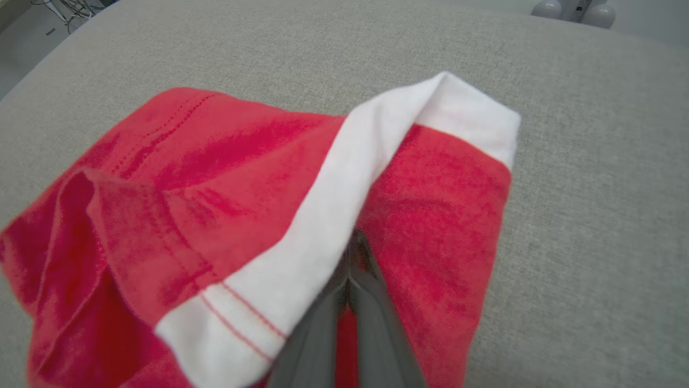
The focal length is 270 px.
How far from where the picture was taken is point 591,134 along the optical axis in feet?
0.445

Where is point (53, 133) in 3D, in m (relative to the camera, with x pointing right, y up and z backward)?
(-0.265, 0.076, -0.229)

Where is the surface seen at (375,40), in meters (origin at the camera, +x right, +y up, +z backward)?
(0.024, 0.134, -0.200)

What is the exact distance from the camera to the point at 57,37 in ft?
3.649

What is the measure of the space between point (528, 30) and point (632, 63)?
0.068 m

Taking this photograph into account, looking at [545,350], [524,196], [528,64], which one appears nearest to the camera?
[545,350]

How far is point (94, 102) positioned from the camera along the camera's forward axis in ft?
0.767

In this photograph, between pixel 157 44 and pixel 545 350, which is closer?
pixel 545 350

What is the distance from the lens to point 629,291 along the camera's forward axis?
0.103 m

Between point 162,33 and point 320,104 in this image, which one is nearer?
point 320,104

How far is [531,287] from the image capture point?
110mm

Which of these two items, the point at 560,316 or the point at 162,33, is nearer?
the point at 560,316

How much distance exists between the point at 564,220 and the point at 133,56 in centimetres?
37.7

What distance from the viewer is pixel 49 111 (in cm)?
25.0

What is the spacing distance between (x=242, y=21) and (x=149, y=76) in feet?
0.327

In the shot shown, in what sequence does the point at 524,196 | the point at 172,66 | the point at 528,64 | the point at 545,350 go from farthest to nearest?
the point at 172,66
the point at 528,64
the point at 524,196
the point at 545,350

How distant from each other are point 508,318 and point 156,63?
331 millimetres

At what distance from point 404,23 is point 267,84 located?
11.8 centimetres

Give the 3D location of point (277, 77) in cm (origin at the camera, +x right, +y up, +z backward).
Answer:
(-5.0, 10.3, -19.7)

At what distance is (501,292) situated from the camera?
111mm

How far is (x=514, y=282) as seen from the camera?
11.2 centimetres

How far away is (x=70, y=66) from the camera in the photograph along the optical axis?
287mm

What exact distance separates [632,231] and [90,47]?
1.681 ft
